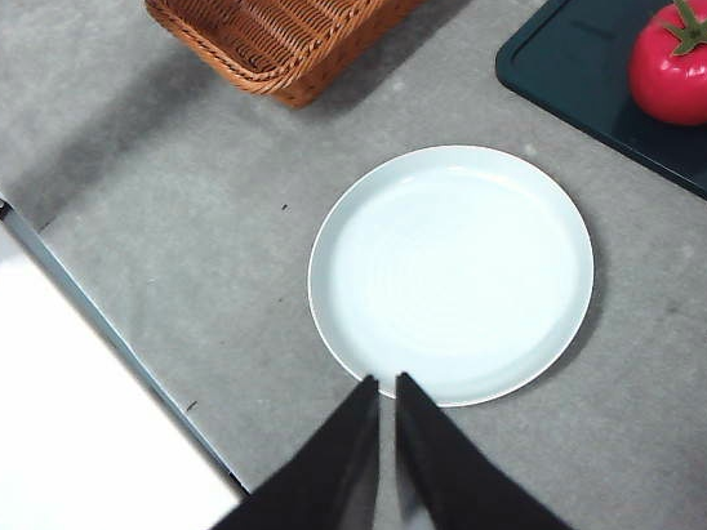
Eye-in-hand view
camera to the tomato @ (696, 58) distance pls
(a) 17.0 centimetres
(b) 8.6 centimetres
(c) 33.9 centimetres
c
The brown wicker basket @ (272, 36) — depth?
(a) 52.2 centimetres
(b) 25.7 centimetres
a
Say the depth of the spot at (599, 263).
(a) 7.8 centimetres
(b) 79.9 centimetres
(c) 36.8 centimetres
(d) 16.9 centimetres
c
